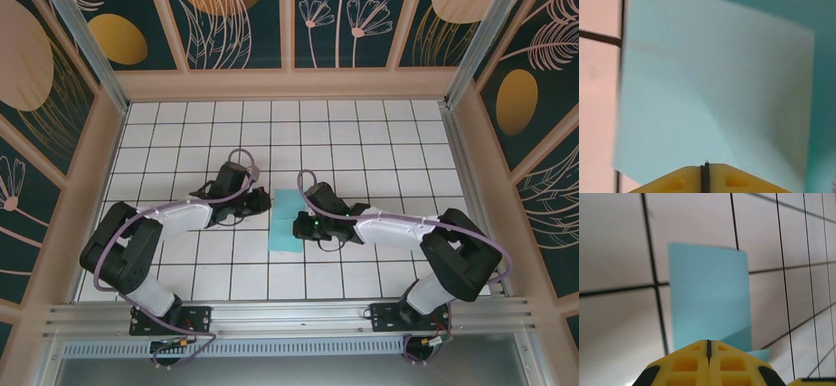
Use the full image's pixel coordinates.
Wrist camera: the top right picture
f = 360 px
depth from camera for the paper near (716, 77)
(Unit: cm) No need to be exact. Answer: 14 centimetres
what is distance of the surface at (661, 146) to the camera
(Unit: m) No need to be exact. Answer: 0.16 metres
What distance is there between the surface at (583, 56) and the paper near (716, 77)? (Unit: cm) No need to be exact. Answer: 8 centimetres
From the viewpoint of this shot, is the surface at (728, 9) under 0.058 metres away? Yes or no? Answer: no
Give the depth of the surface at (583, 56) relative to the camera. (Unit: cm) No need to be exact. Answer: 18 centimetres
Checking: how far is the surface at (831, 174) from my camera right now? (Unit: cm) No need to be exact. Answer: 12 centimetres
